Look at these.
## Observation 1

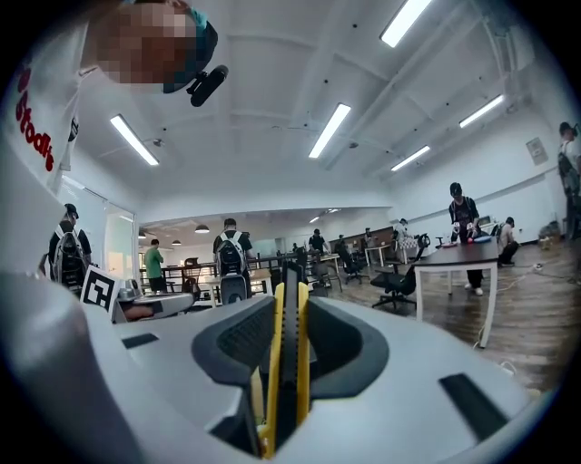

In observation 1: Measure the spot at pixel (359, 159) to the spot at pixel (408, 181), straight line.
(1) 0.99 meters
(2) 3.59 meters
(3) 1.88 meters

3

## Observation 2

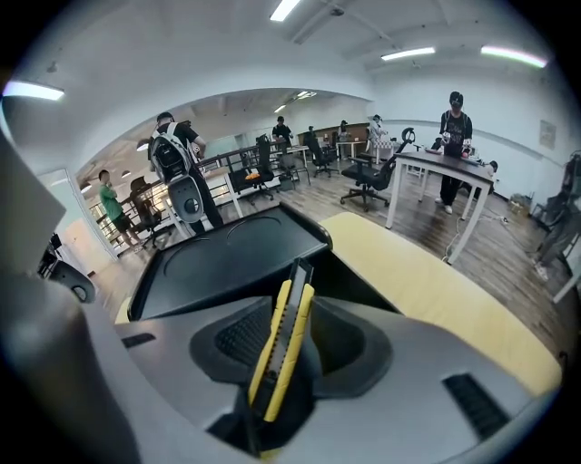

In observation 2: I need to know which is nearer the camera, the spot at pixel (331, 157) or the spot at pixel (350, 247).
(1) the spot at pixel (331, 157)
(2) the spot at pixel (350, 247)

2

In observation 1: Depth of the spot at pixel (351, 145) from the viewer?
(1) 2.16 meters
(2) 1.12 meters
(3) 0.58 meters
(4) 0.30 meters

1

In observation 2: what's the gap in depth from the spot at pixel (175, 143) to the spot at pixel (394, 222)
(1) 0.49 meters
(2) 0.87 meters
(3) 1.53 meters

1

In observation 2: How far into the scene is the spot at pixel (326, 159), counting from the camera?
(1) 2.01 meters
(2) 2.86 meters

2

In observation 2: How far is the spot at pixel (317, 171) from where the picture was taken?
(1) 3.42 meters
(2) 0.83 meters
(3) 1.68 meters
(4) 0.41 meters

1

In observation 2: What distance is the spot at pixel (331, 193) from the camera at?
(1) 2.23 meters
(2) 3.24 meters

1

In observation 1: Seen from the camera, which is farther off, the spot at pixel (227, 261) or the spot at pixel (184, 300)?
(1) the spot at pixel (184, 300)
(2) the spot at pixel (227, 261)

2

